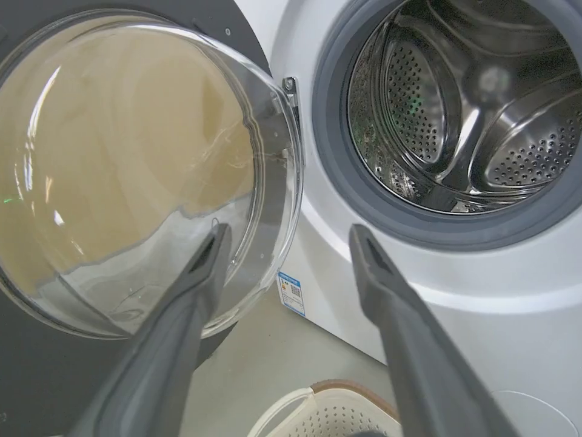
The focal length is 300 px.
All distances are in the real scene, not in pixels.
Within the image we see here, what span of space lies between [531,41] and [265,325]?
0.781m

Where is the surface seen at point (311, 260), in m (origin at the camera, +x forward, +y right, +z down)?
(0.581, 0.039, 0.080)

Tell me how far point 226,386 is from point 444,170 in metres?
0.695

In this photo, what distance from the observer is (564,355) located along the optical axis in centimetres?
33.6

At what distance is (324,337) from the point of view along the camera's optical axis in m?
0.681

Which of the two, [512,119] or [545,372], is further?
[512,119]

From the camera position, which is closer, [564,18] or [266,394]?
[564,18]

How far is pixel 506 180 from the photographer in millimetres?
643

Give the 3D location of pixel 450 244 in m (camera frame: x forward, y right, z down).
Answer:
(0.394, 0.209, 0.033)

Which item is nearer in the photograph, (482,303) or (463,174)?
(482,303)

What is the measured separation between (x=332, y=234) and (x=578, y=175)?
329 mm

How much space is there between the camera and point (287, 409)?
411mm

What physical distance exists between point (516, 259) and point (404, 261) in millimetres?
142

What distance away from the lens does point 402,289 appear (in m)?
0.081

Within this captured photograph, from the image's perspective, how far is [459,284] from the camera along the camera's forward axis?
1.336 feet

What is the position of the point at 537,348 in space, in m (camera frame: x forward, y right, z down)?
(0.355, 0.297, 0.156)

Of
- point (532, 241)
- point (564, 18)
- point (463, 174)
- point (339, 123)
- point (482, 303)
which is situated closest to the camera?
point (564, 18)

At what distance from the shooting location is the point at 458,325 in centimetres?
41.5

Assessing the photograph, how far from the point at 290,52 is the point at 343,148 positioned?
163mm

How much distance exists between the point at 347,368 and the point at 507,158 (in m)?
0.548

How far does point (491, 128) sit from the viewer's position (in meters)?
0.619

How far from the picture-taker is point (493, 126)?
61.5 cm

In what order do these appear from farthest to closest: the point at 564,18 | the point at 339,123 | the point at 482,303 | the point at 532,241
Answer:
the point at 339,123 > the point at 482,303 > the point at 532,241 > the point at 564,18
